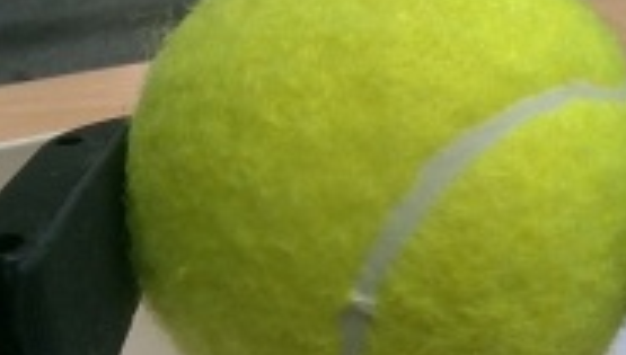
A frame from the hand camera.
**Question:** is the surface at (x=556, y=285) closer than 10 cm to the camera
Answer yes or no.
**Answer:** yes

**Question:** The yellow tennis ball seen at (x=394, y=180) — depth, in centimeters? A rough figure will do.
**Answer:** Estimated at 8 cm.

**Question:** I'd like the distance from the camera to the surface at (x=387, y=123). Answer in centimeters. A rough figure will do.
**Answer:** Its depth is about 8 cm.

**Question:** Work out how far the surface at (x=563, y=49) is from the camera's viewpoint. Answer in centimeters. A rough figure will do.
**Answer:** Roughly 9 cm.

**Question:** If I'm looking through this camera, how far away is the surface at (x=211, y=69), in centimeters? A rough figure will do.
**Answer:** It's about 9 cm away.

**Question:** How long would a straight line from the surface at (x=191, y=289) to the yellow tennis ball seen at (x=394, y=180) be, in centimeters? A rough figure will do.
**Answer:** Close to 3 cm.

